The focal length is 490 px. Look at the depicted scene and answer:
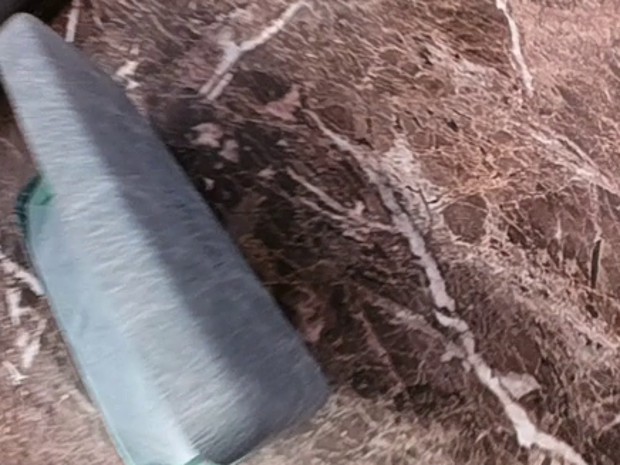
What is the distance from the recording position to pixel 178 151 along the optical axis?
0.671ft

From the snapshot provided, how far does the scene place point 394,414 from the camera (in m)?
0.157

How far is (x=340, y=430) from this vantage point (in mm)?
160

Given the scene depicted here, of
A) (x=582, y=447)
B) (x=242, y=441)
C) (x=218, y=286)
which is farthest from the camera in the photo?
(x=582, y=447)

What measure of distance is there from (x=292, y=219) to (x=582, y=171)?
0.110 meters

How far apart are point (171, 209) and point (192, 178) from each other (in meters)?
0.080

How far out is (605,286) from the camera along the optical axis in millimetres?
148

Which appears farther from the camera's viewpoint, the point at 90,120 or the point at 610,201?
the point at 610,201

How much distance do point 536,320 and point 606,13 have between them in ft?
0.432

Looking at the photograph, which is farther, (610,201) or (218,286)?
(610,201)

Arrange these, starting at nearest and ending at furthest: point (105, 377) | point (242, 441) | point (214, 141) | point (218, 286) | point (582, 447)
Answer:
point (242, 441), point (218, 286), point (582, 447), point (105, 377), point (214, 141)

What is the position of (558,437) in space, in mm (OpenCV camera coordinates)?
(85, 66, 140)

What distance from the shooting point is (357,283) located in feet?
0.562

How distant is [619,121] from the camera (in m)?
0.158

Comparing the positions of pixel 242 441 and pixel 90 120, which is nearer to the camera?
pixel 242 441

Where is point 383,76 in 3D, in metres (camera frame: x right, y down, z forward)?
(0.030, -0.062, 0.187)

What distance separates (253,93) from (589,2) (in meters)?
0.152

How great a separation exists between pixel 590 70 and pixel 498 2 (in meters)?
0.047

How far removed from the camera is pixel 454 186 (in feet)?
0.558

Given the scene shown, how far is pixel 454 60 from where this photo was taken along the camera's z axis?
7.12 inches

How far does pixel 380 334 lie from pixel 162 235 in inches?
3.47

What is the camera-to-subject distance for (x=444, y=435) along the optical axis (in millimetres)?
151

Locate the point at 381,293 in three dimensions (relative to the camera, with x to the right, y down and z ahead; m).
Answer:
(0.025, 0.021, 0.168)
